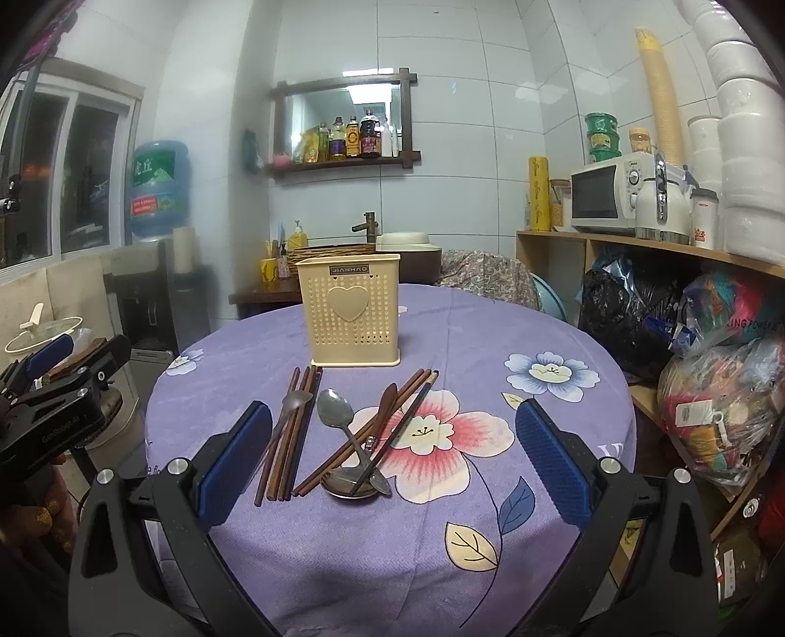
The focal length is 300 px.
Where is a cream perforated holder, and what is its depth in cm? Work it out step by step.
Pixel: (350, 313)
Edge pixels: (304, 311), (398, 309)
Size in pixels = sqrt((398 - 304)^2 + (311 - 309)^2) = 94 px
Real size ≈ 13.1 cm
Depth = focal length * real size / size in pixels = 300 * 13.1 / 94 = 41.8 cm
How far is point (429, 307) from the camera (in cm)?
71.2
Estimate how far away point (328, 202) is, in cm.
140.6
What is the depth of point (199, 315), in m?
1.080
